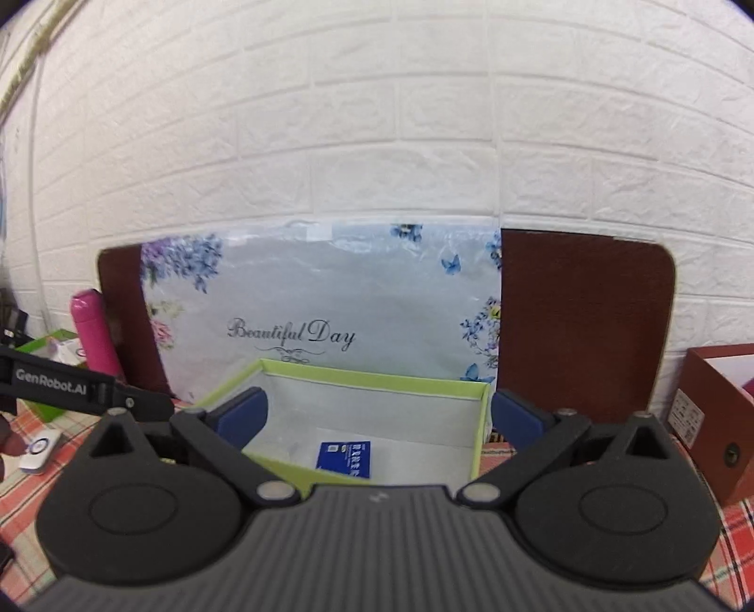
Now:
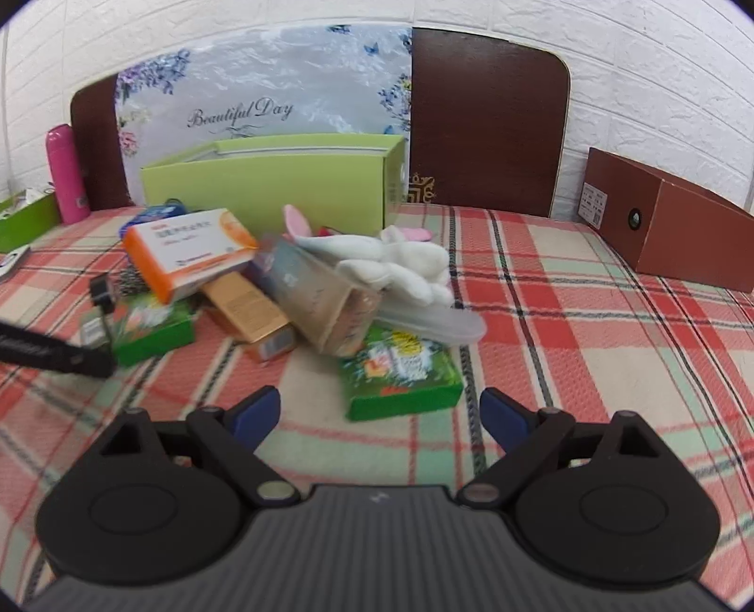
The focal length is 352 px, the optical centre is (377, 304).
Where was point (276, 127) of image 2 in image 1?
[336, 357]
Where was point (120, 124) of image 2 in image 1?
[151, 310]
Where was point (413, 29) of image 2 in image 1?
[502, 232]
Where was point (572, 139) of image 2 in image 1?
[670, 340]
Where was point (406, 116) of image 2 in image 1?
[494, 352]
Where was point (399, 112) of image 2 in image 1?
[486, 346]
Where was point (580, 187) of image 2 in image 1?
[672, 390]
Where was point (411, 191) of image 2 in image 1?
[493, 435]
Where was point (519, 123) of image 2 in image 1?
[620, 343]
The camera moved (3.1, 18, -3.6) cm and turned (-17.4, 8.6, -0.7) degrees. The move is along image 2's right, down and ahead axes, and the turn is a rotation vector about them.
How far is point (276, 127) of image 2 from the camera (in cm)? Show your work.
Match in image 1: (336, 357)
Lens distortion: too large to triangulate
Depth ≈ 41.8 cm
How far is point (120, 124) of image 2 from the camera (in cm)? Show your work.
Match in image 1: (151, 310)
Lens distortion: too large to triangulate
Depth ≈ 40.8 cm
